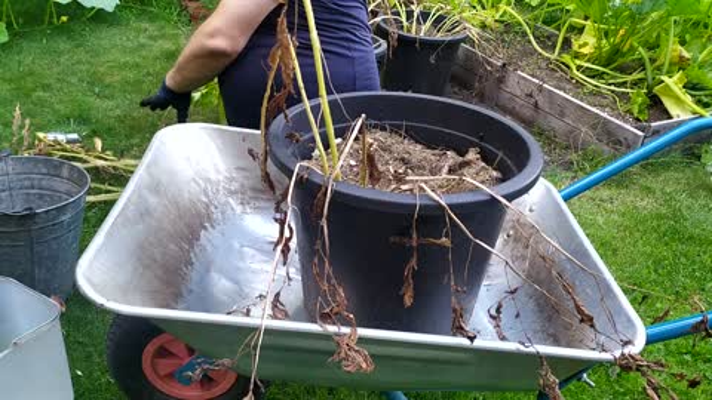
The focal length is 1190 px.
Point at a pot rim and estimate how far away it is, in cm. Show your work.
Location: (407, 199)
Edges: (270, 151), (540, 172)
Size in the image = sqrt((540 - 270)^2 + (172 - 151)^2) = 271 px
True size: about 37.1 cm
Depth = focal length * true size / size in the image = 1190 * 37.1 / 271 = 162.9 cm
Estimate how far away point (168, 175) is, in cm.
199.5
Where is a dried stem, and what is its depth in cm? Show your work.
Location: (270, 283)
Edges: (249, 390), (303, 162)
Size in the image = sqrt((303 - 249)^2 + (390 - 162)^2) = 234 px
True size: about 31.1 cm
Depth = focal length * true size / size in the image = 1190 * 31.1 / 234 = 158.2 cm
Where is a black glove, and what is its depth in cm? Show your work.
Location: (169, 101)
Edges: (143, 100), (189, 107)
Size in the image = sqrt((189 - 143)^2 + (107 - 100)^2) = 47 px
True size: about 9.9 cm
Depth = focal length * true size / size in the image = 1190 * 9.9 / 47 = 250.7 cm
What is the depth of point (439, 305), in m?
1.783
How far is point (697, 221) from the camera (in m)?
3.408
